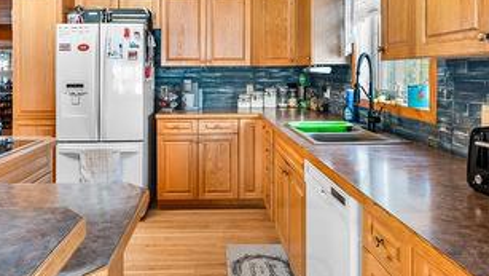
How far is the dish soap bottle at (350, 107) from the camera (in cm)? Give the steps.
Opposite edges: (350, 87), (349, 121)
Actual size ≈ 25.2 cm
Apparent size = √((350 - 349)² + (121 - 87)²) = 34 px
Focal length ≈ 470 px
Distance from the camera = focal length × actual size / apparent size = 470 × 25.2 / 34 = 348.4 cm
